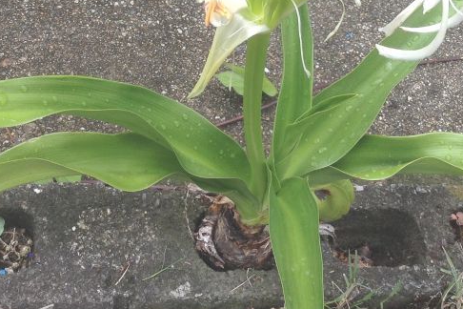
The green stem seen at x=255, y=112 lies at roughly 956 millimetres from the camera.
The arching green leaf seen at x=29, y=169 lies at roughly 915 millimetres from the camera.
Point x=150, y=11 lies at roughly 1402 millimetres from the camera.
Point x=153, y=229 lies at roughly 1091 millimetres from the camera.
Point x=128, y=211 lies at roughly 1103 millimetres from the camera.
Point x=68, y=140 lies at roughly 952 millimetres from the camera.
